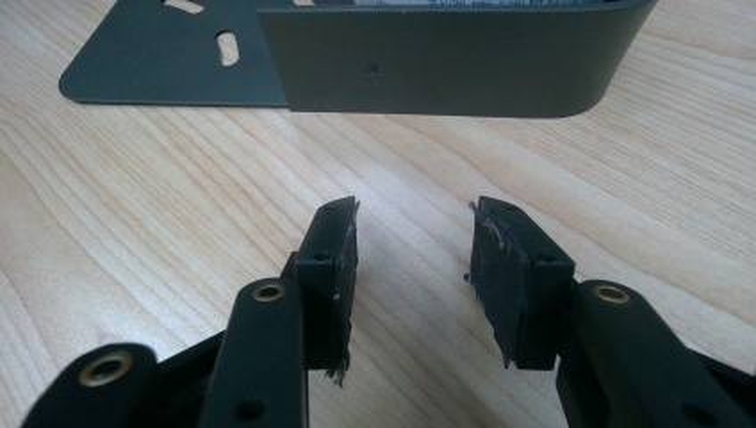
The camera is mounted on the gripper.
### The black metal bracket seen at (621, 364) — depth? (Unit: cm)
I'd say 5.6 centimeters.

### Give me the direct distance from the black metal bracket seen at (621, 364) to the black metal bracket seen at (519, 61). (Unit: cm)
Close to 9.4 centimeters.

